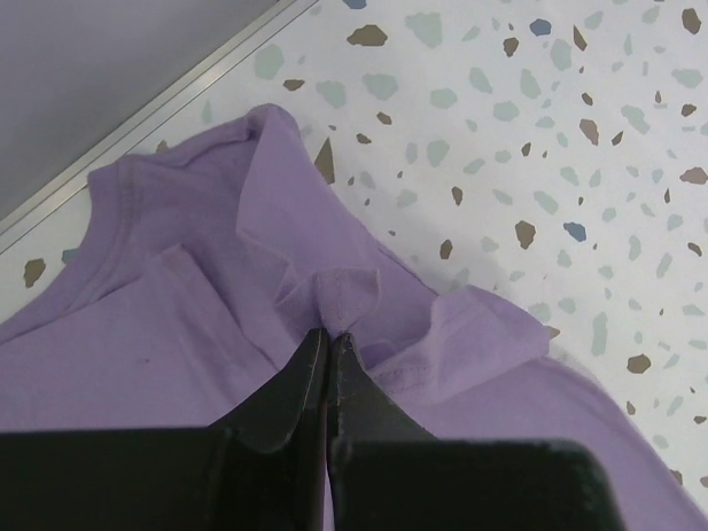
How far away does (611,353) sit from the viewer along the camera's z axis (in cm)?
32.1

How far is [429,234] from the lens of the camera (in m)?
0.30

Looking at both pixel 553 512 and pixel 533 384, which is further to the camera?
pixel 533 384

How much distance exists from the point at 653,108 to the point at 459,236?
0.17 m

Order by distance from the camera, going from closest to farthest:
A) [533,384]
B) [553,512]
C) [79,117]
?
[553,512]
[79,117]
[533,384]

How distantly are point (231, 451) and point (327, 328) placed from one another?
10.8 centimetres

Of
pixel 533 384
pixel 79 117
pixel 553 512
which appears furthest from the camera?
pixel 533 384

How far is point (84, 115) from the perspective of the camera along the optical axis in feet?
0.88

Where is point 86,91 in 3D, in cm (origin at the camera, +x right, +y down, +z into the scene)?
(-15.1, -9.9, 25.1)

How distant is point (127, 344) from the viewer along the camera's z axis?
28.3 centimetres

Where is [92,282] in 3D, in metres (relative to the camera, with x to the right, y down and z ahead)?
(-0.164, 0.011, 0.278)

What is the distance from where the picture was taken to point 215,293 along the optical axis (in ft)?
0.92

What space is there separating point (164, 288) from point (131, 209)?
54 mm

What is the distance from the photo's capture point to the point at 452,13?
0.30 meters

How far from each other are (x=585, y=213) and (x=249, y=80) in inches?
9.81

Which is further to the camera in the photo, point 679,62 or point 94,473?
point 679,62

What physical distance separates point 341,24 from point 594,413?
32.5 centimetres

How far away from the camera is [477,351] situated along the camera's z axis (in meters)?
0.30

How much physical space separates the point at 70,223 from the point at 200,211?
0.265ft

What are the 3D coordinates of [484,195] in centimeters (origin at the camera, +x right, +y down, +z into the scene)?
(9.0, -4.8, 30.9)

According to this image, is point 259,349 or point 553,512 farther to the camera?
point 259,349

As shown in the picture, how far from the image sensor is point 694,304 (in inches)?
12.91

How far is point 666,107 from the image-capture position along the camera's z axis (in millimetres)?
323
